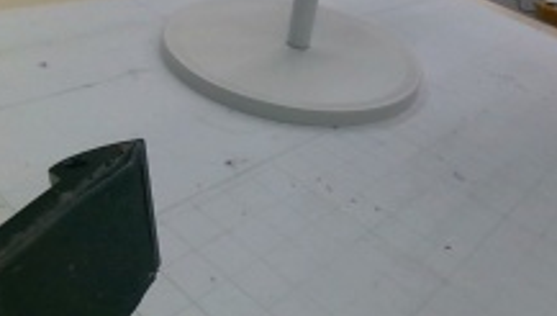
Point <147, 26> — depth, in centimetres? 46.8cm.
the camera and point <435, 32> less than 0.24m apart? Nope.
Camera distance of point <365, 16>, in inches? 22.7in.
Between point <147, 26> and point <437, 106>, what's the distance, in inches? 9.6in.
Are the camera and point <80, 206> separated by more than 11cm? Nope.
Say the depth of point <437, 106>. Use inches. 17.0in.
